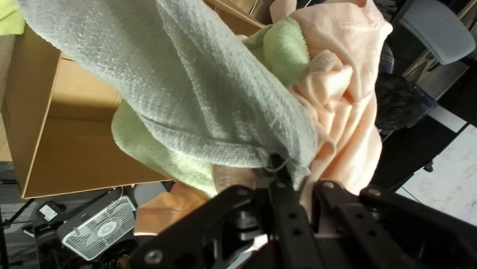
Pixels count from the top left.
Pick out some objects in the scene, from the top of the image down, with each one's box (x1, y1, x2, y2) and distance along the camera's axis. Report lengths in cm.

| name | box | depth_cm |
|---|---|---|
| yellow-green cloth | [0, 0, 25, 35] | 50.4 |
| gray chair | [391, 0, 476, 65] | 165.4 |
| cardboard box | [2, 0, 263, 198] | 72.5 |
| gray chair | [134, 182, 167, 206] | 154.0 |

